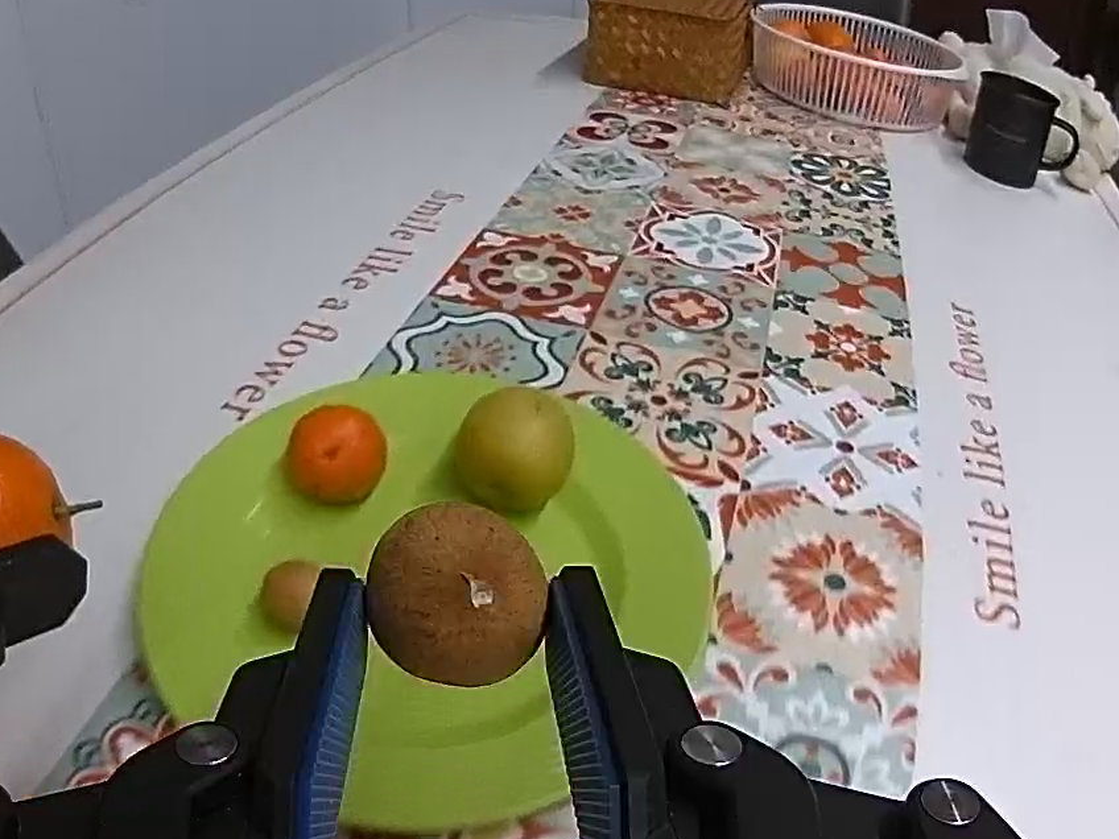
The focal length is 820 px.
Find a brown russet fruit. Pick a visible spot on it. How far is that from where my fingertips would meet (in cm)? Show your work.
Where the fingertips would meet: pixel (462, 597), depth ≈ 12.9 cm
Brown russet fruit: pixel (457, 610), depth ≈ 10.7 cm
Ahead = object depth − fingertip depth = 10.7 − 12.9 = -2.2 cm
Right of the fingertips ≈ -0.1 cm
Down from the fingertips ≈ -0.5 cm
Distance = √(ahead² + right² + down²) = √((-2.2)² + (-0.1)² + (-0.5)²) = 2.3 cm
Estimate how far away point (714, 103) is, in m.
0.77
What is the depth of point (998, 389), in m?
0.41
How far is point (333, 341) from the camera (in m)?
0.45
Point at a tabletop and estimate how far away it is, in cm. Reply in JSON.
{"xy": [1103, 520], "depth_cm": 32.1}
